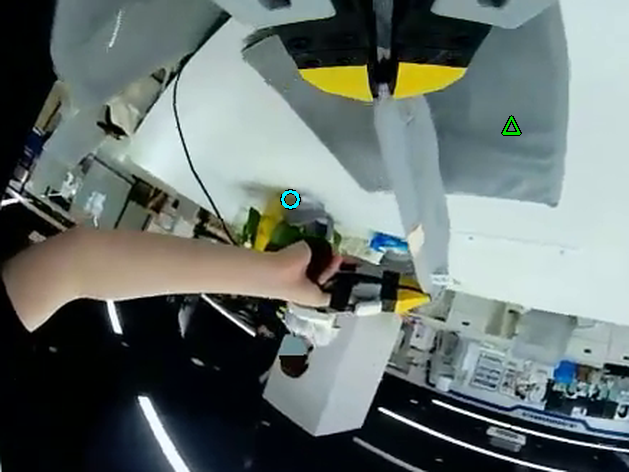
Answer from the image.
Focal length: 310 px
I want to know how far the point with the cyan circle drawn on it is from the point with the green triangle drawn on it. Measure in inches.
26.1 in.
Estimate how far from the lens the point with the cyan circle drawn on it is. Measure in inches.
34.0 in.
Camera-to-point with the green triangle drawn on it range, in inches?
10.3 in.
